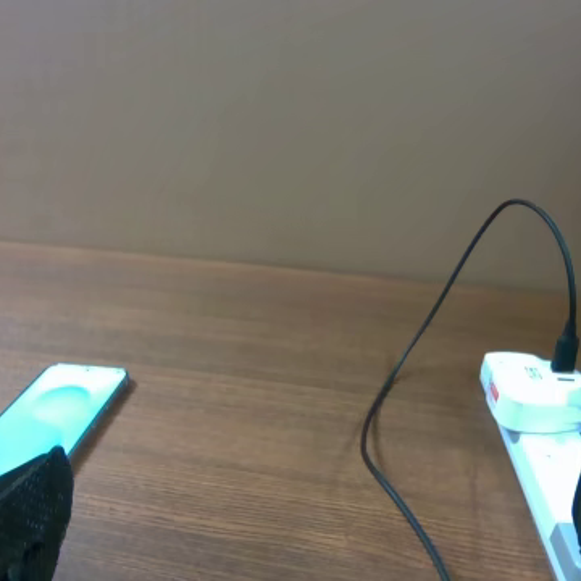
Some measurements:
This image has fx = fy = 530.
| the phone near (x=47, y=420) side relative to gripper (left/right) | left |
| fingers to the phone near (x=47, y=420) forward along the tool axis | 221 mm |
